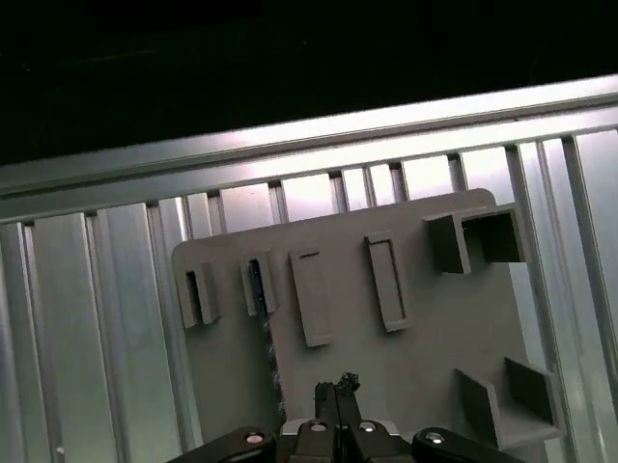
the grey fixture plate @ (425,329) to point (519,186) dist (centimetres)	11.5
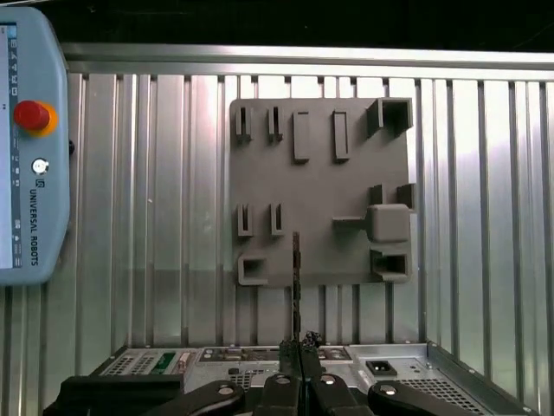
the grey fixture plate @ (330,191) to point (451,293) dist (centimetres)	19.0
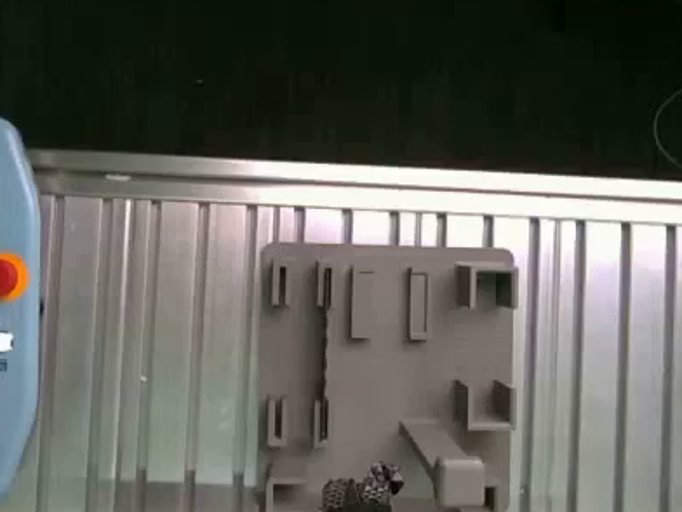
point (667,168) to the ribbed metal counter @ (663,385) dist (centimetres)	75.7
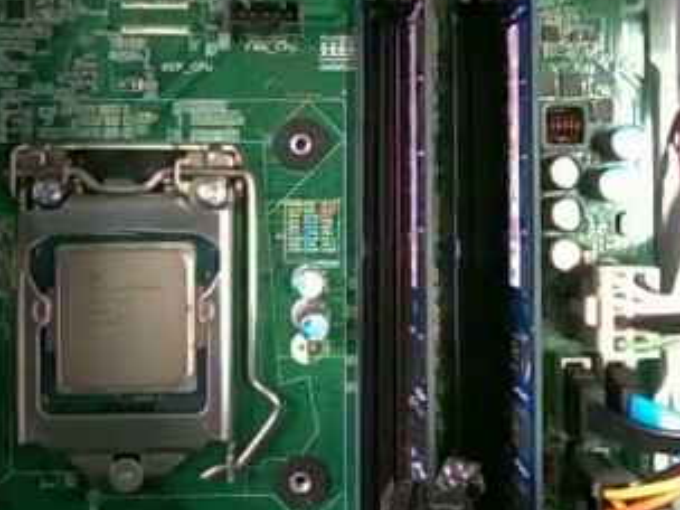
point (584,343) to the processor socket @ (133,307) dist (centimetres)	9.9
